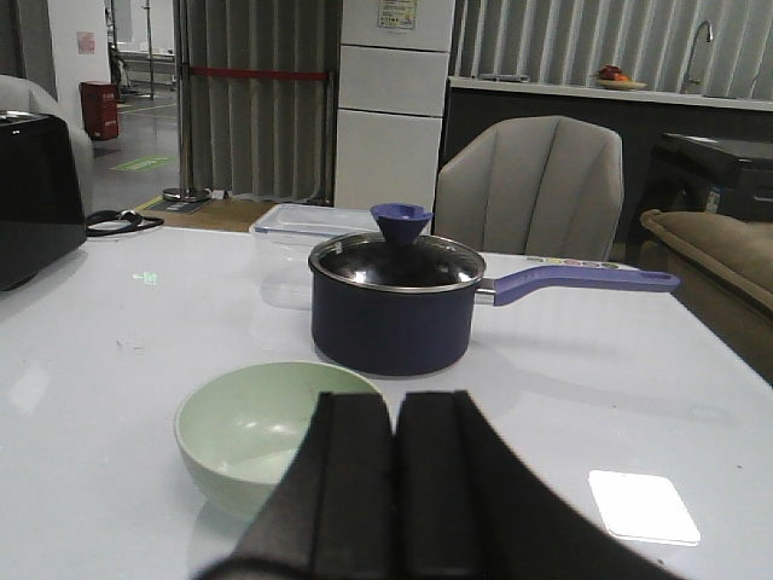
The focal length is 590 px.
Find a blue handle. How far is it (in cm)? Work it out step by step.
Location: (513, 286)
Edge pixels: (494, 287), (667, 274)
Span in pixels = sqrt((667 - 494)^2 + (287 - 274)^2) = 173 px
Physical span ≈ 16.0 cm
Distance = focal length * physical span / span in pixels = 590 * 16.0 / 173 = 54.6 cm
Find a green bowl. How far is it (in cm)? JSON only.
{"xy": [239, 428], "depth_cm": 46.0}
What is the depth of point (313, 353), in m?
0.582
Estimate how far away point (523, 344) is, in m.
0.640
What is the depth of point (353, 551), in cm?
7.3
